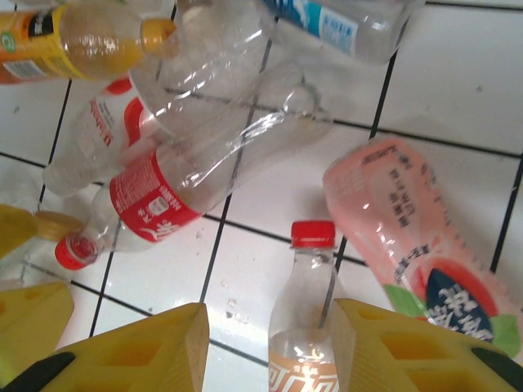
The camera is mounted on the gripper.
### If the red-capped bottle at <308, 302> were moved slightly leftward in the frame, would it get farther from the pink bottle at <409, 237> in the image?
Yes.

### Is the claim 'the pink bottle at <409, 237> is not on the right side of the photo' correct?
No.

